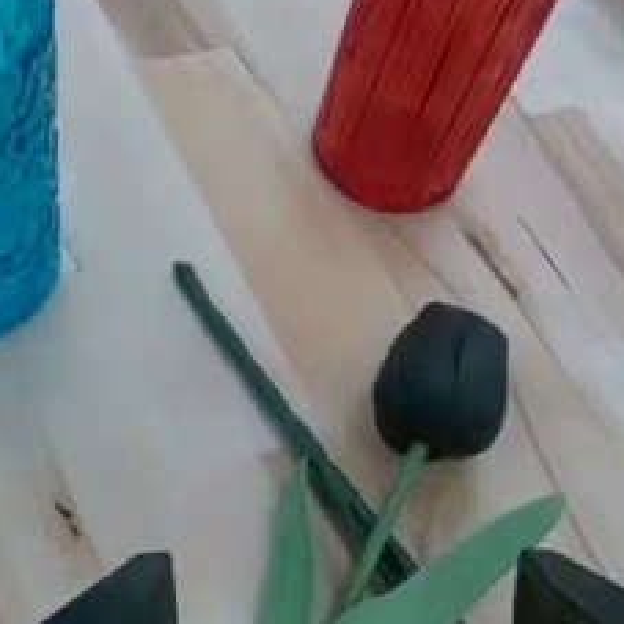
Edge to edge, the dark tulip spans 0.034 meters.
In this image, the depth of the red vase is roughly 0.244 meters.
The distance between the lens and the dark tulip is 0.224 meters.
